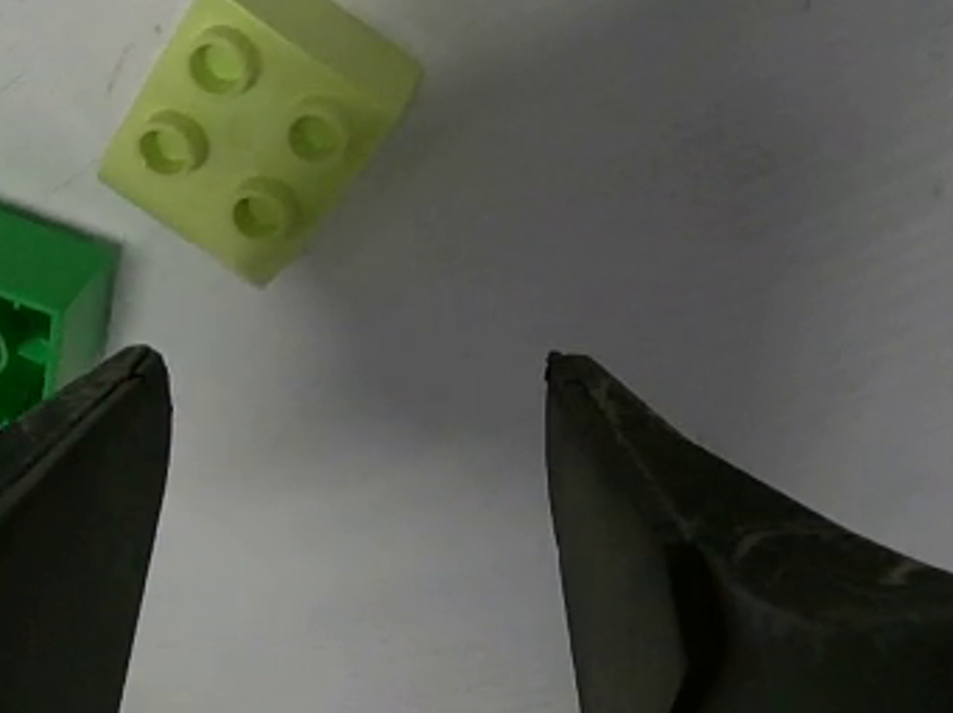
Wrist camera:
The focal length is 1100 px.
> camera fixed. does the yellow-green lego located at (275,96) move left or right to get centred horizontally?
right
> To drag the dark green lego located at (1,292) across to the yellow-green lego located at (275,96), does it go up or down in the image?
up
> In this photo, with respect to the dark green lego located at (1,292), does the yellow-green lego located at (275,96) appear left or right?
right
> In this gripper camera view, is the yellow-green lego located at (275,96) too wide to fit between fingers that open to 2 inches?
no
